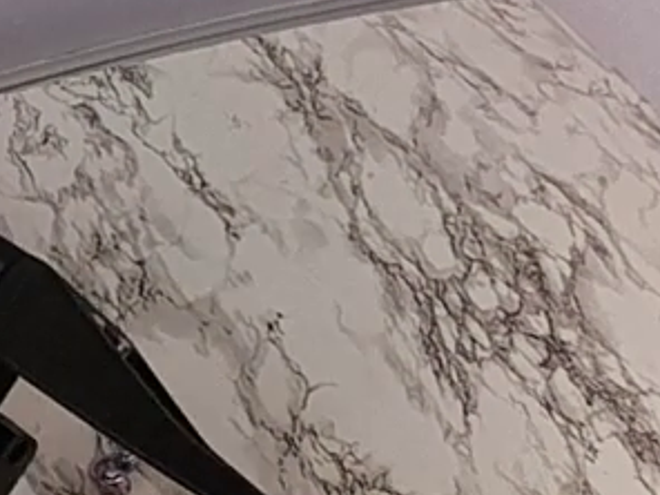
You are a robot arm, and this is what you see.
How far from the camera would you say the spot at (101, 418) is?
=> 14.4 cm
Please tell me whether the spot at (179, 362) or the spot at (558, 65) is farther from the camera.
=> the spot at (558, 65)
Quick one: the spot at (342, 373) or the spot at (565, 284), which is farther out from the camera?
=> the spot at (565, 284)
